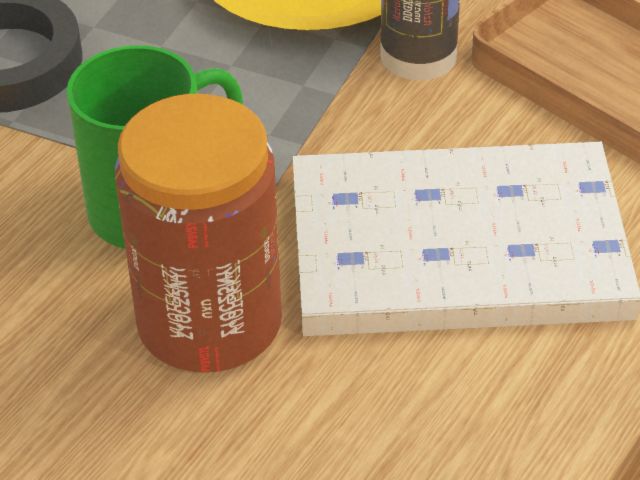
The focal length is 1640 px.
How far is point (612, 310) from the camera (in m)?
0.99
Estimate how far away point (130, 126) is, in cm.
90.6
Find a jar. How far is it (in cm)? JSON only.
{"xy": [200, 231], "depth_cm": 88.5}
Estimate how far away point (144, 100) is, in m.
1.06
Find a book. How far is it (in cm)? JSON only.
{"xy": [460, 239], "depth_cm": 102.5}
